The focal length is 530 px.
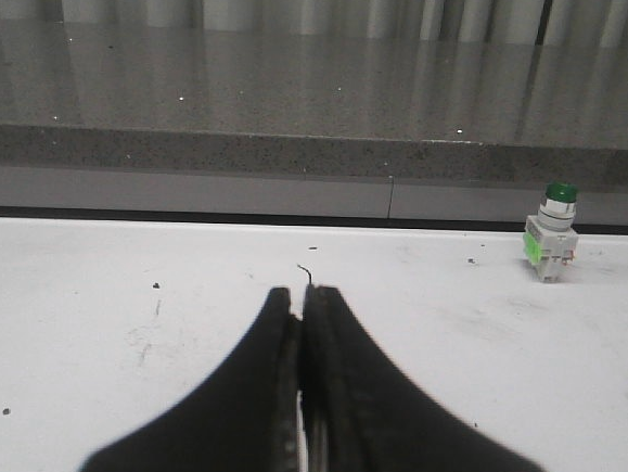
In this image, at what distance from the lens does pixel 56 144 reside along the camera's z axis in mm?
490

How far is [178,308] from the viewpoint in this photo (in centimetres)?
41.0

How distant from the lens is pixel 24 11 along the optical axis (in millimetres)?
1026

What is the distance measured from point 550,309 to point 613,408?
102mm

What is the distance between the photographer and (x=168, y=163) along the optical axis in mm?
503

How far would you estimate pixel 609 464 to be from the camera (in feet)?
1.013

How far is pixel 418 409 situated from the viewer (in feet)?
0.235

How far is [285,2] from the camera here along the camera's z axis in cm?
104.1

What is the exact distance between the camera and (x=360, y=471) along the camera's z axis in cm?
6.3

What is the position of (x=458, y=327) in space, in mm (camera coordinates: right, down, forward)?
(109, 69, 410)

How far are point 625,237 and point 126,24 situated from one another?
942 mm

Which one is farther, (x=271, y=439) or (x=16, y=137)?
(x=16, y=137)

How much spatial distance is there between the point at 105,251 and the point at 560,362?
37.7 centimetres

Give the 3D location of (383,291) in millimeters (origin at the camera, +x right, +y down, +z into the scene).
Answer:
(58, 46, 446)

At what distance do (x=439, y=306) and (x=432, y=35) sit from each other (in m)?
0.783

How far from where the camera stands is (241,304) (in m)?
0.421

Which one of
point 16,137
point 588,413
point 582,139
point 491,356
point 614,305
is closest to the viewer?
point 588,413

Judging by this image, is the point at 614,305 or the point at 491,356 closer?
the point at 491,356

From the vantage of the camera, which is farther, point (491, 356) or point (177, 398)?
point (491, 356)

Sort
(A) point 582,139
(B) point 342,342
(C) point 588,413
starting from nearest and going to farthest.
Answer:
(B) point 342,342 < (C) point 588,413 < (A) point 582,139

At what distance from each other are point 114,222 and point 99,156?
0.067 meters

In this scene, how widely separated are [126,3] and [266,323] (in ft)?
3.642

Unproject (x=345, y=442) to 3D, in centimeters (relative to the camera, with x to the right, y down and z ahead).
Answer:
(0.4, 2.6, 7.0)
